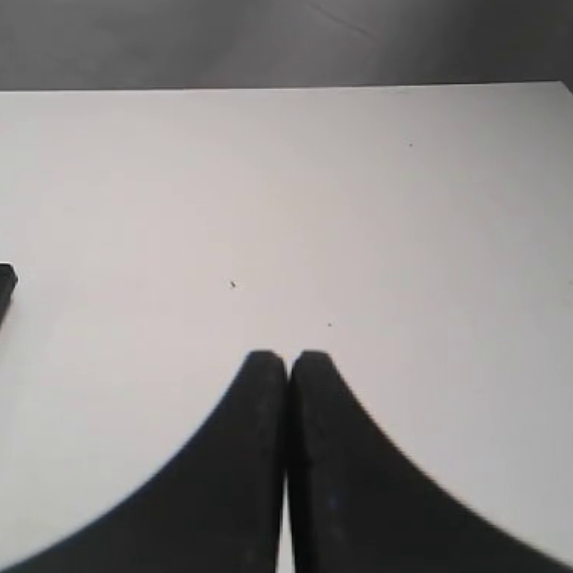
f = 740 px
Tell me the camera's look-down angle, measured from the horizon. 37 deg
